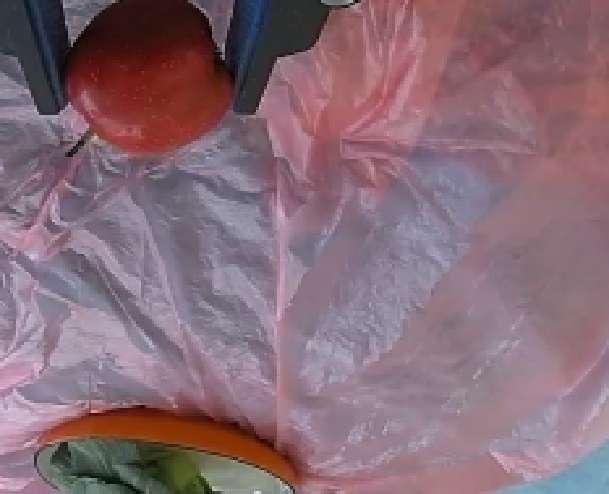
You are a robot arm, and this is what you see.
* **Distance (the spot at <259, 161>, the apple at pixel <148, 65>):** 7.5 cm.
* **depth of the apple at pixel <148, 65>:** 9.3 cm.
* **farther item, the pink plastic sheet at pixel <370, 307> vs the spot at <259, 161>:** The pink plastic sheet at pixel <370, 307>.
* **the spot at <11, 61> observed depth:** 14.2 cm.
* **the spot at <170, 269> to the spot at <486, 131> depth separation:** 5.3 cm.
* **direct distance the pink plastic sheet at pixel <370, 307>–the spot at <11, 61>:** 15.0 cm.
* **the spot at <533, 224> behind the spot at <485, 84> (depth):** 3.8 cm.
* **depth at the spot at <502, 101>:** 13.7 cm.
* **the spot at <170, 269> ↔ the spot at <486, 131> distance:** 12.0 cm.
